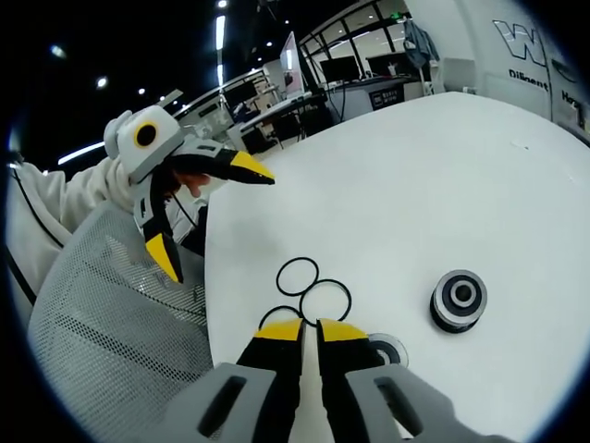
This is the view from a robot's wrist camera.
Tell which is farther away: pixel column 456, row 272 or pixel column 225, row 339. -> Looks like pixel column 225, row 339.
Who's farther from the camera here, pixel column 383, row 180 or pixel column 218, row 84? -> Pixel column 218, row 84 is further away.
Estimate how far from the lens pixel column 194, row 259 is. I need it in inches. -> About 10.6 in.
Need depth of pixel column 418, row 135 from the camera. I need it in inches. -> 12.1 in from the camera.
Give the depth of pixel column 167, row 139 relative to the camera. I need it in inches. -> Maybe 6.7 in.
